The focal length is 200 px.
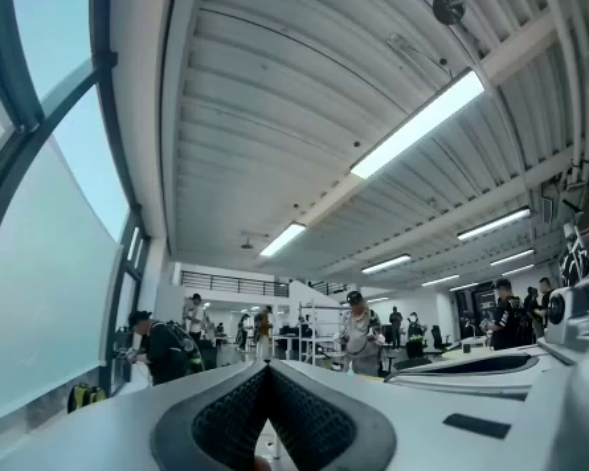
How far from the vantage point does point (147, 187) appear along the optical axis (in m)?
1.760

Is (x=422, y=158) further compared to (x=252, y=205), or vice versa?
(x=252, y=205)

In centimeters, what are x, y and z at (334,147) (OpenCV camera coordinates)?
(39.3, -85.5, 191.0)

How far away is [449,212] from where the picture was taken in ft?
9.559

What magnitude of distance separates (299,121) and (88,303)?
91.24 inches

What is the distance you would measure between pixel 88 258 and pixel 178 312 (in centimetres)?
181.9

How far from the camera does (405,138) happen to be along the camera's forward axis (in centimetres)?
139.4

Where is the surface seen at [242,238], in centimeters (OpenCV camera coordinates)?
(-94.9, 5.1, 361.9)

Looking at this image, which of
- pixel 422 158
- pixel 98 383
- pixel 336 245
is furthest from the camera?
pixel 336 245

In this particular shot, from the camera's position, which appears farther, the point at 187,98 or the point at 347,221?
the point at 347,221

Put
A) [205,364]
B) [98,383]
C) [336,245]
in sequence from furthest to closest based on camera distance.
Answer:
[336,245] > [205,364] > [98,383]

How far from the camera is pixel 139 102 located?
1.026 metres

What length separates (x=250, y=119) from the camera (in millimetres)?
1592

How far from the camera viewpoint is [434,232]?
3144 millimetres

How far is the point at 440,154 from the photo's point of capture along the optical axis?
193.4cm

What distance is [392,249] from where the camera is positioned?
12.767 ft

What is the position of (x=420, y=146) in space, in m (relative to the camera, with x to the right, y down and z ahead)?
(1.283, -0.925, 1.869)

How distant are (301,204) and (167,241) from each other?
2468mm

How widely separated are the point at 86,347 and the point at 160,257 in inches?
73.99

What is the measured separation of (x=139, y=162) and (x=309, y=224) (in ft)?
6.981

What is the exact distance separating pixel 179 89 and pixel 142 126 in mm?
393

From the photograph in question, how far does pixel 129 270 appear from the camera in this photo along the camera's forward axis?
186.4 cm

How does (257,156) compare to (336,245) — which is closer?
(257,156)
